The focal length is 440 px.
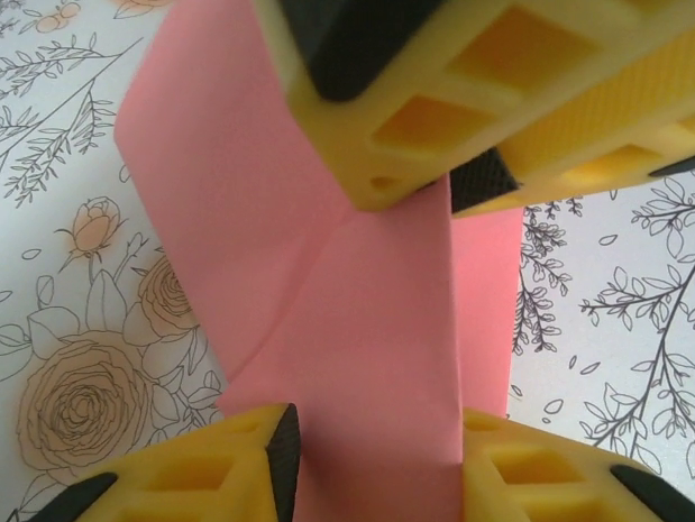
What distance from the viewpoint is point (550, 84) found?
3.7 centimetres

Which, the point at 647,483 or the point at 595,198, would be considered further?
the point at 595,198

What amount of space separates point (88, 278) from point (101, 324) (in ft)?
0.054

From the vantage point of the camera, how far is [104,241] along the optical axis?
140 millimetres

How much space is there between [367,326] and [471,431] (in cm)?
2.6

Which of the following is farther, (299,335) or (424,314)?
(299,335)

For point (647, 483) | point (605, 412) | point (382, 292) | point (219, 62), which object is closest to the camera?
point (647, 483)

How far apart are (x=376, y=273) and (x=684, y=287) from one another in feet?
0.305

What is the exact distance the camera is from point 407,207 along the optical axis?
3.03 inches

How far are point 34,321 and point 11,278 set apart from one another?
0.018 meters

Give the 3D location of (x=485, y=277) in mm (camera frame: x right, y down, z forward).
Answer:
(38, 5, 120)

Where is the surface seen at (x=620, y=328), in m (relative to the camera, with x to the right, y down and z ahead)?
(0.073, 0.018, 0.115)

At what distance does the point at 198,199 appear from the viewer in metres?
0.132

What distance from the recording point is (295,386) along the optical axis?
99mm

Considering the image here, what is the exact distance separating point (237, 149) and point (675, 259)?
4.98 inches

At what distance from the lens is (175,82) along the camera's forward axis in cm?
13.9

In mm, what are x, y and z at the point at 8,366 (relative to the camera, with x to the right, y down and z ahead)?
(-100, 31, 129)

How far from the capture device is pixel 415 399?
0.078m

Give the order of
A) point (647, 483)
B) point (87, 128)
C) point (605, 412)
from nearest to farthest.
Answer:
point (647, 483) < point (605, 412) < point (87, 128)

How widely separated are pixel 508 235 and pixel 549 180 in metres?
0.067

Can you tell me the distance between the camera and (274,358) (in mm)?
105

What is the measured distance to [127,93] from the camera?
6.18 inches

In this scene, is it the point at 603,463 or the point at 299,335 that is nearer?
the point at 603,463
